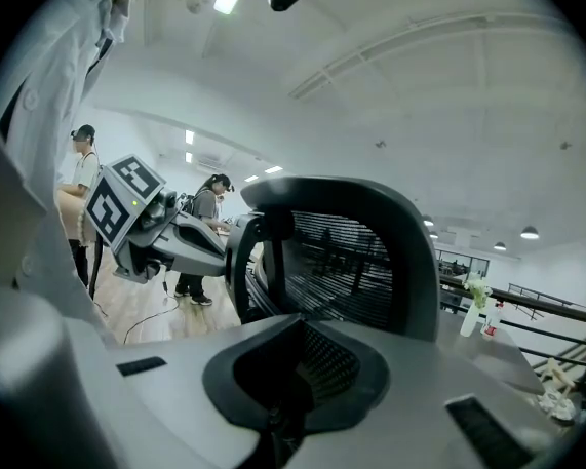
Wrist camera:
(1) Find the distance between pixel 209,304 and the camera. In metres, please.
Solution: About 1.77 meters
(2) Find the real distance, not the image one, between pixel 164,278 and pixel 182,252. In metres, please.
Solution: About 2.82 meters
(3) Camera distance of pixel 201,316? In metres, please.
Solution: About 1.49 meters
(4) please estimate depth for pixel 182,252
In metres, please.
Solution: About 0.16 meters
